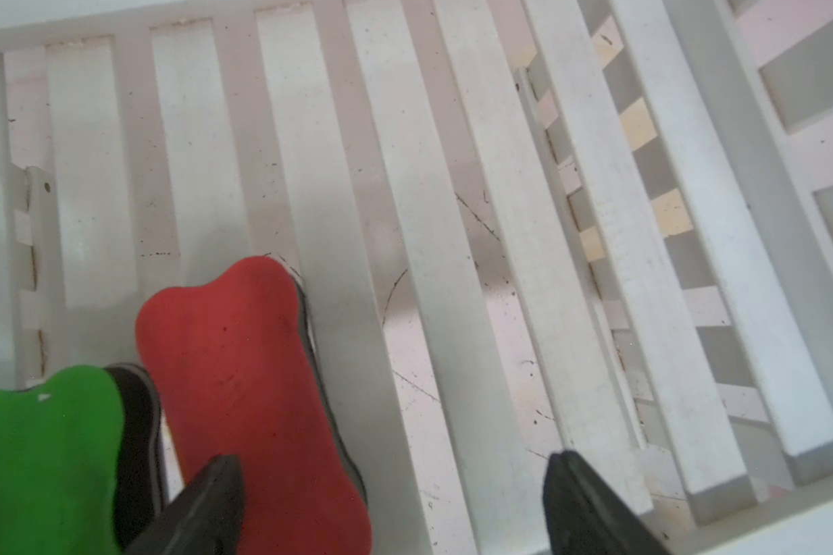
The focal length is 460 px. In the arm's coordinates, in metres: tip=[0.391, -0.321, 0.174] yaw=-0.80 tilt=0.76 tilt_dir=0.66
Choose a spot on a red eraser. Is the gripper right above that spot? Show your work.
Red eraser: at (220, 335)
Where the gripper would land: (384, 457)
Gap right in the picture: about -0.039 m
Gap up in the picture: about 0.028 m
Picture right, in the arm's axes = (cos(yaw), sin(yaw)) = (cos(-0.80), sin(-0.80)) = (0.697, -0.717)
Picture up, in the arm's axes = (-sin(yaw), cos(yaw)) = (0.717, 0.697)
Move = gap right * picture right + gap up * picture up = -0.039 * (0.697, -0.717) + 0.028 * (0.717, 0.697) = (-0.007, 0.047) m
Target = tip + move = (0.391, -0.321) + (-0.007, 0.047) = (0.384, -0.274) m
Distance to move = sqrt((-0.007)^2 + 0.047^2) = 0.048 m
Lined up (within 0.02 m)? 0.048 >= 0.02, so no
